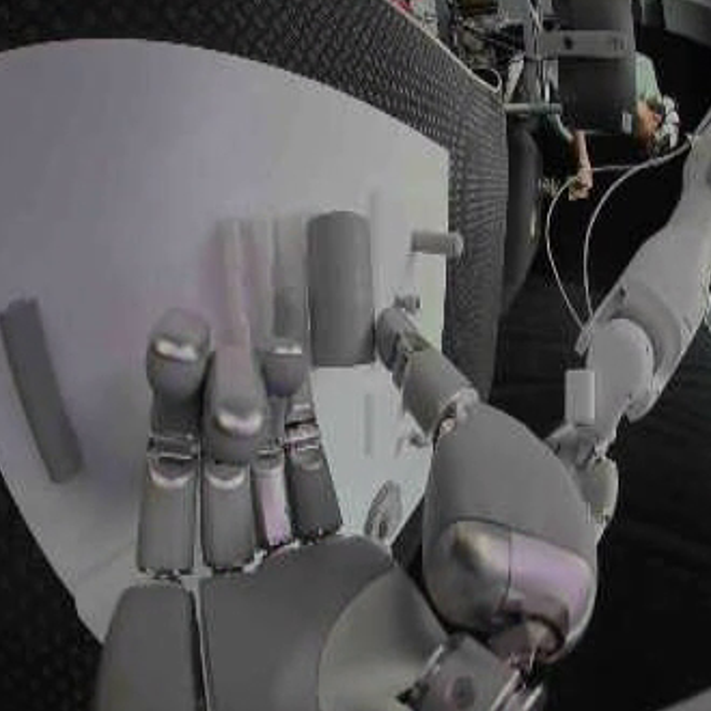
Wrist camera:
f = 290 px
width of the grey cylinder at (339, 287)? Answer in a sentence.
The estimated width of the grey cylinder at (339, 287) is 3.2 cm.
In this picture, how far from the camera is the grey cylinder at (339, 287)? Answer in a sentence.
The grey cylinder at (339, 287) lies at roughly 13.8 cm from the camera.
